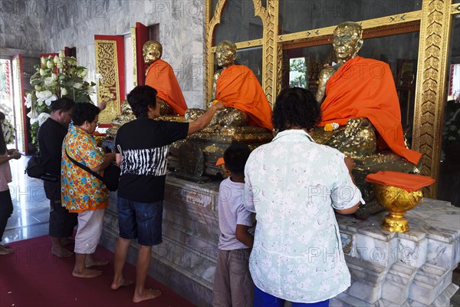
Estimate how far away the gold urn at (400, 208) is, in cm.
176.7
